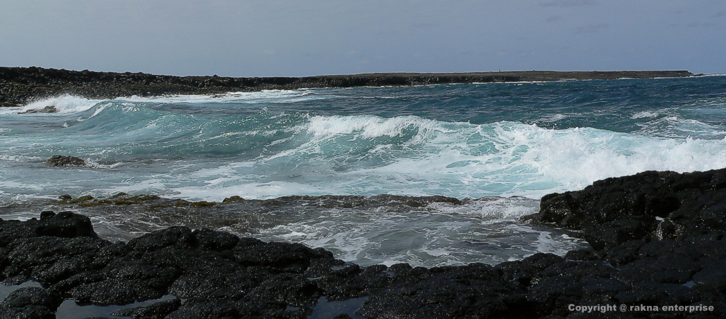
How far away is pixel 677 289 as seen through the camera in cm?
346

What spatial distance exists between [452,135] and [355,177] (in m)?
4.43

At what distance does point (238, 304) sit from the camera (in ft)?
11.9

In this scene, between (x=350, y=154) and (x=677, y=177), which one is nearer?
(x=677, y=177)

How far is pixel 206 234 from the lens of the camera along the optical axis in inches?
194

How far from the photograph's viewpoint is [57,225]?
17.1 ft

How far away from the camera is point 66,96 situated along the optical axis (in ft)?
106

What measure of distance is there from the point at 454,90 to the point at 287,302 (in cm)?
4043

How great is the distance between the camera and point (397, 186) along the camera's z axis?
9805 mm

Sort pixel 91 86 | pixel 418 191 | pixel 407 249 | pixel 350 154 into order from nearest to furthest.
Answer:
pixel 407 249 → pixel 418 191 → pixel 350 154 → pixel 91 86

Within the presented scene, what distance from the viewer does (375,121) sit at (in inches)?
637

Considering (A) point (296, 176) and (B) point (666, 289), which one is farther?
(A) point (296, 176)

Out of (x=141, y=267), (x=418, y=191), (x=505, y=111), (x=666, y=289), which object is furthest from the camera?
(x=505, y=111)

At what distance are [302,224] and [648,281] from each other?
392cm

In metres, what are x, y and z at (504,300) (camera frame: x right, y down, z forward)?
(0.89, 0.89, 3.50)

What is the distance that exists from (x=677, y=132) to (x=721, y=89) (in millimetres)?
19211

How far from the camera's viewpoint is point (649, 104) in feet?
73.2

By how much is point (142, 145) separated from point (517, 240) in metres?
12.6

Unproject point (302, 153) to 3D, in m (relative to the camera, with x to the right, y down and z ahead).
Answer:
(-1.49, -0.15, 13.70)

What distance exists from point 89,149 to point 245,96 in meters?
26.2

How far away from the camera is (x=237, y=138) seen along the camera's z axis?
16.0m

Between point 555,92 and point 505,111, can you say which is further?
point 555,92

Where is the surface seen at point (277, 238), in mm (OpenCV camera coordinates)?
(-921, 853, 5988)
